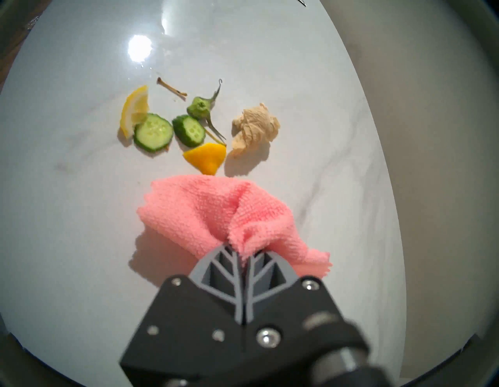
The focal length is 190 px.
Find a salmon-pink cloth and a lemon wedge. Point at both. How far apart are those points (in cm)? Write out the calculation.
Salmon-pink cloth: at (216, 210), depth ≈ 11.6 cm
Lemon wedge: at (134, 109), depth ≈ 12.0 cm
Offset in the image plane ≈ 8.9 cm
Depth offset = 12.0 − 11.6 = 0.4 cm
Total distance = √(offset in the image plane² + depth offset²) = √(8.9² + 0.4²) = 8.9 cm
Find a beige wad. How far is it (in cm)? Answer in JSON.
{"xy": [255, 126], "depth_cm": 17.3}
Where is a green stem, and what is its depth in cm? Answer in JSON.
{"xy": [201, 108], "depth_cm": 16.1}
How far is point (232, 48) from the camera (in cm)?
21.6
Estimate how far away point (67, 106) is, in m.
0.102
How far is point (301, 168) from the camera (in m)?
0.254
